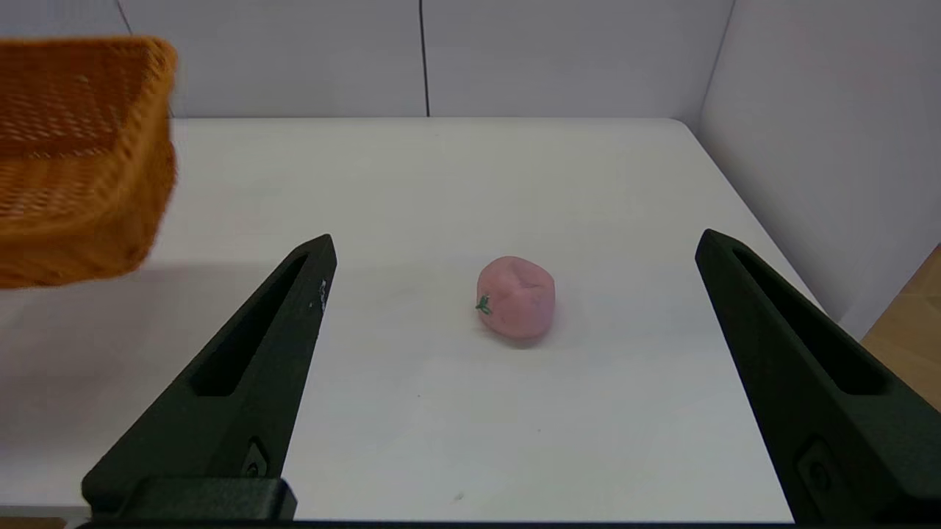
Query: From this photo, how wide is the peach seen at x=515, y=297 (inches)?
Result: About 2.0in.
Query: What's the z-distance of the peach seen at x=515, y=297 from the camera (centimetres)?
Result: Close to 30.7cm.
